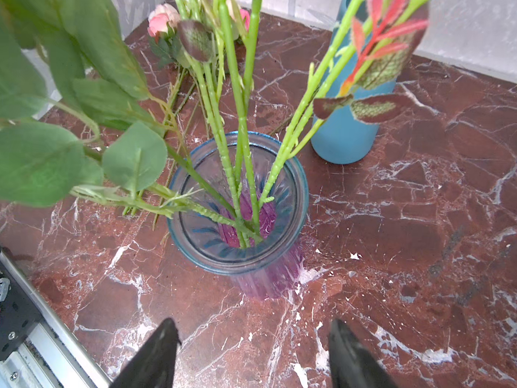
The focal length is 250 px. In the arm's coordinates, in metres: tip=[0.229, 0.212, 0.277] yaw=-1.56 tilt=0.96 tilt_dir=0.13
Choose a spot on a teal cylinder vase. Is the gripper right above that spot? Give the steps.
Teal cylinder vase: at (345, 132)
Spot straight below the gripper: (280, 328)
Offset right in the image ≈ 0.108 m
Offset up in the image ≈ 0.223 m
Image right, in the arm's axes = (cos(yaw), sin(yaw)) = (cos(-1.56), sin(-1.56)) = (0.011, -1.000)
Image up, in the arm's axes = (-sin(yaw), cos(yaw)) = (1.000, 0.011)
Move = offset right · image right + offset up · image up = 0.108 · (0.011, -1.000) + 0.223 · (1.000, 0.011) = (0.224, -0.106) m
New position = tip + move = (0.229, 0.212) + (0.224, -0.106) = (0.453, 0.106) m
Distance to move = √(0.224² + (-0.106)²) = 0.248 m
Lined up (within 0.02 m)? 0.248 ≥ 0.02, so no
